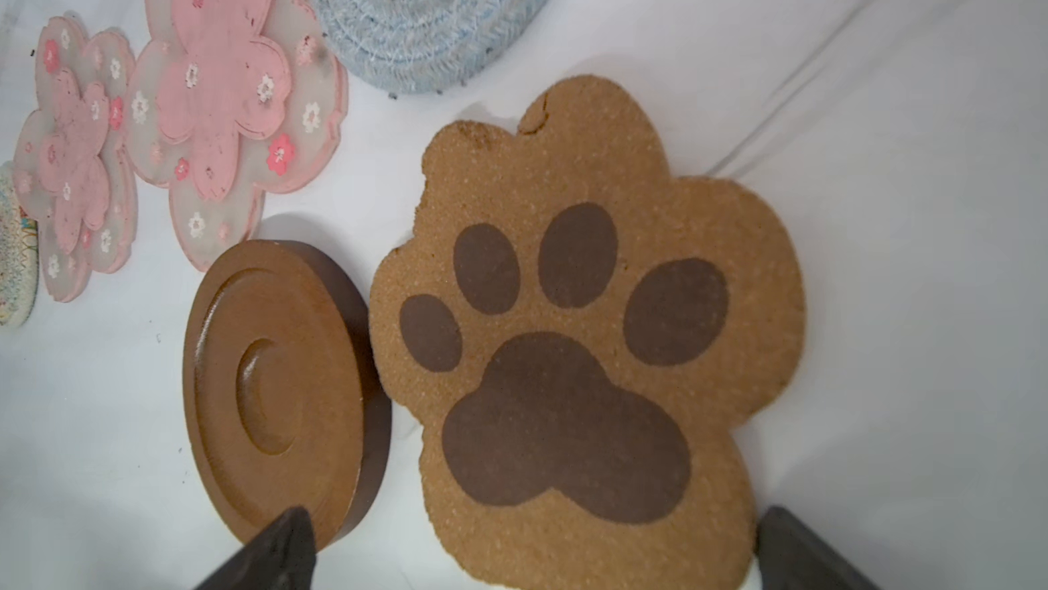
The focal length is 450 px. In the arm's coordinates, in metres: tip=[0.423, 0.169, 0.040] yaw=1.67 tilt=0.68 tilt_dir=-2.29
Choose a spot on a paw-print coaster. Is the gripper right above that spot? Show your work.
Paw-print coaster: at (589, 305)
Spot straight below the gripper: (564, 492)
Offset right in the picture: about 0.007 m
Offset up in the picture: about 0.043 m
Picture right, in the arm's axes = (cos(yaw), sin(yaw)) = (cos(1.67), sin(1.67)) = (-0.099, 0.995)
Picture up, in the arm's axes = (-sin(yaw), cos(yaw)) = (-0.995, -0.099)
Move = offset right * picture right + offset up * picture up = 0.007 * (-0.099, 0.995) + 0.043 * (-0.995, -0.099) = (-0.043, 0.003) m
Goal = tip + move = (0.423, 0.169) + (-0.043, 0.003) = (0.380, 0.172) m
Distance to move = sqrt((-0.043)^2 + 0.003^2) = 0.043 m
Lined up (within 0.02 m)? 0.043 >= 0.02, so no
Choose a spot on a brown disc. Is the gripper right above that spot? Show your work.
Brown disc: at (285, 400)
Spot straight below the gripper: (564, 492)
Offset right in the picture: about -0.109 m
Offset up in the picture: about 0.009 m
Picture right, in the arm's axes = (cos(yaw), sin(yaw)) = (cos(1.67), sin(1.67)) = (-0.099, 0.995)
Picture up, in the arm's axes = (-sin(yaw), cos(yaw)) = (-0.995, -0.099)
Move = offset right * picture right + offset up * picture up = -0.109 * (-0.099, 0.995) + 0.009 * (-0.995, -0.099) = (0.002, -0.109) m
Goal = tip + move = (0.423, 0.169) + (0.002, -0.109) = (0.425, 0.060) m
Distance to move = sqrt(0.002^2 + (-0.109)^2) = 0.109 m
Lined up (within 0.02 m)? 0.109 >= 0.02, so no
